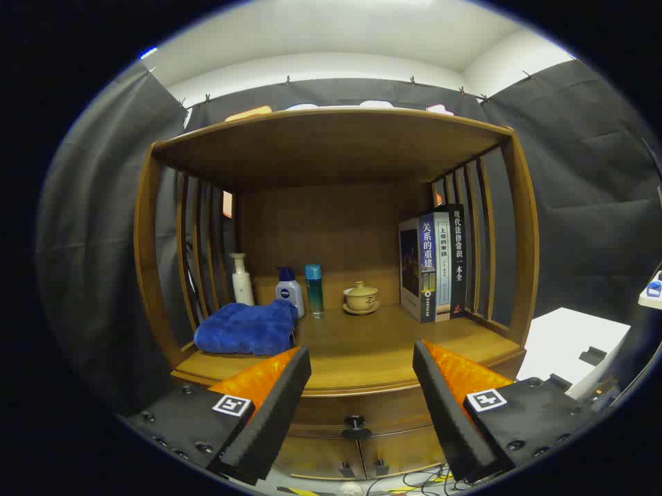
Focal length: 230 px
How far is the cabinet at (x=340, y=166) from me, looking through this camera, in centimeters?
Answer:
45.2 cm
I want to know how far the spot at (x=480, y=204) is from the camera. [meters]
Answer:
0.361 m
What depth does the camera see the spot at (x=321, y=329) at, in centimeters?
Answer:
45.1 cm
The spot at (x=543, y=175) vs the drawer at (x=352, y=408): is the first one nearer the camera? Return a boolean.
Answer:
false
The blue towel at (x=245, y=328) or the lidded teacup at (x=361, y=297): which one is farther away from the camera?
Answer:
the lidded teacup
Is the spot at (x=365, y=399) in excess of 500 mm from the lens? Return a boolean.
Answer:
false
